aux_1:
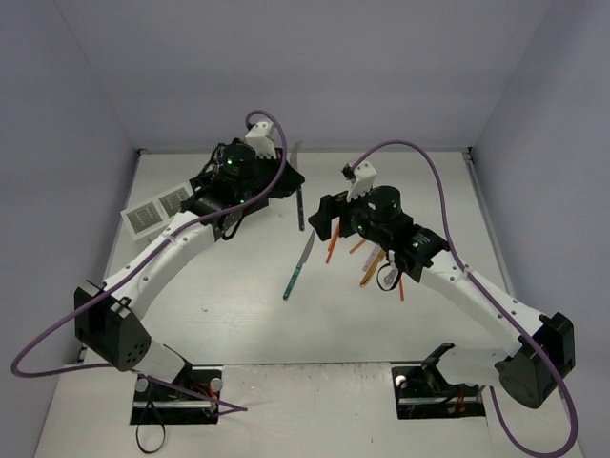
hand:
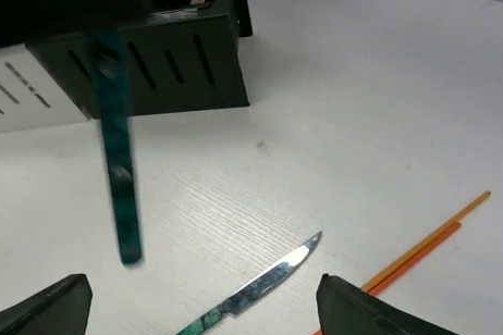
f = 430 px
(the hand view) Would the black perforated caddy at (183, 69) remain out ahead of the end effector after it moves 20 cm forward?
yes
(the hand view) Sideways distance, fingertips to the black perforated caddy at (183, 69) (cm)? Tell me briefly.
That's 1.9 cm to the left.
